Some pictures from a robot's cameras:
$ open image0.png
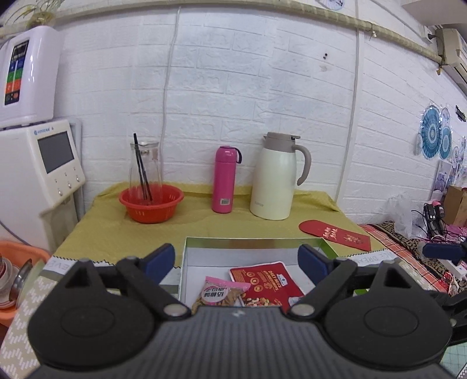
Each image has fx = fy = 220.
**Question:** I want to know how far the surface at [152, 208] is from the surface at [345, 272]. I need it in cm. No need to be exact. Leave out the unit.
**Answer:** 49

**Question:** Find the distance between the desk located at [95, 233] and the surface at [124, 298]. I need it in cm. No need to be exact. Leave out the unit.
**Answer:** 51

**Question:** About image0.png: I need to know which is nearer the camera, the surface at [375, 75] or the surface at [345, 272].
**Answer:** surface at [345, 272]

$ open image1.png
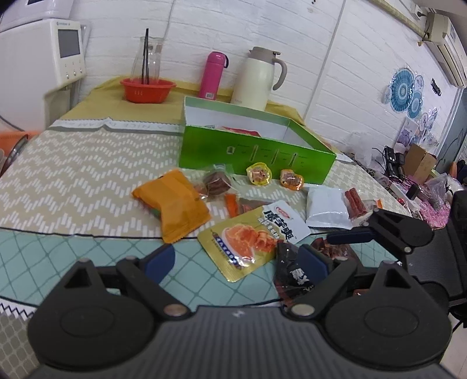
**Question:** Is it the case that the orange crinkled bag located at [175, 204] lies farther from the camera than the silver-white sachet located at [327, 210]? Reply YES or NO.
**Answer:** NO.

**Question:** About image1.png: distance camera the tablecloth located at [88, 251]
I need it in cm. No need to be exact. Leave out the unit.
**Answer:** 16

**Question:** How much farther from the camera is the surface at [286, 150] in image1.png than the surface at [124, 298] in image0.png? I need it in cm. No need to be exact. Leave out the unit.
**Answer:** 29

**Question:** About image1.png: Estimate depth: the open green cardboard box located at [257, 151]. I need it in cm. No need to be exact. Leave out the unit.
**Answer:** 34

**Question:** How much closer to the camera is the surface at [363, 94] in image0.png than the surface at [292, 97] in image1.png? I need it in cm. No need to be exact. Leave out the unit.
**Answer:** 17

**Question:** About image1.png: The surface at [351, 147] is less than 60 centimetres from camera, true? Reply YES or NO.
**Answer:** NO.

